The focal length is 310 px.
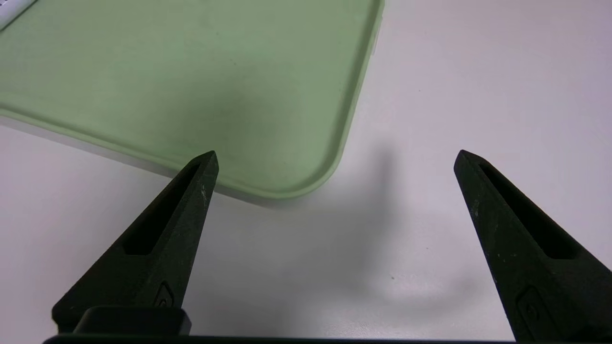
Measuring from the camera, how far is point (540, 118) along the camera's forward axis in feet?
0.651

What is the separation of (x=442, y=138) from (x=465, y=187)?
84 millimetres

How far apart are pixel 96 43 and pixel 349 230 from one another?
0.179 meters

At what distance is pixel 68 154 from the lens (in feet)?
0.537

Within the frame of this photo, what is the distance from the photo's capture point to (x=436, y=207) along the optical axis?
0.583 ft

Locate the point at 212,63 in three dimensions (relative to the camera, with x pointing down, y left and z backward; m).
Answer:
(-0.065, 0.056, -0.182)

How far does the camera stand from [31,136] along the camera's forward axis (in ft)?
0.538

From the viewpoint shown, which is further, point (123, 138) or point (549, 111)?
point (549, 111)

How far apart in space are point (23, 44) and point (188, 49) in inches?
3.50

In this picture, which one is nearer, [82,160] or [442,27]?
[82,160]

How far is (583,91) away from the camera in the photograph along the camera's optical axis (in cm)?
20.7

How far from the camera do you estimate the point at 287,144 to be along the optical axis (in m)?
0.175

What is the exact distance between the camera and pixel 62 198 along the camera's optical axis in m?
0.159

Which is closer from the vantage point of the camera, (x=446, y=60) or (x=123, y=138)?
(x=123, y=138)

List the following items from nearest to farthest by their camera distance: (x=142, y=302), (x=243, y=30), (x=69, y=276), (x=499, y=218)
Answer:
(x=142, y=302) < (x=499, y=218) < (x=69, y=276) < (x=243, y=30)

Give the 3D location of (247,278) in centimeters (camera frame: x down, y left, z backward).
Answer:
(5.4, 3.1, -15.9)

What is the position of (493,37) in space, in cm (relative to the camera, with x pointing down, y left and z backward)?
(-9.4, -12.6, -21.0)

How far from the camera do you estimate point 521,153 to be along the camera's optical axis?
0.191 meters

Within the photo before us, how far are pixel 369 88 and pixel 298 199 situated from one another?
0.271 ft

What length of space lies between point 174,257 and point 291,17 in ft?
0.550

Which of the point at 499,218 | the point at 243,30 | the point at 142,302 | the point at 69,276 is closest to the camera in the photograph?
the point at 142,302

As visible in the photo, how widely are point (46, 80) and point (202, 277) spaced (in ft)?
0.454

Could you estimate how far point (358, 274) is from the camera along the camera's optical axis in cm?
16.5
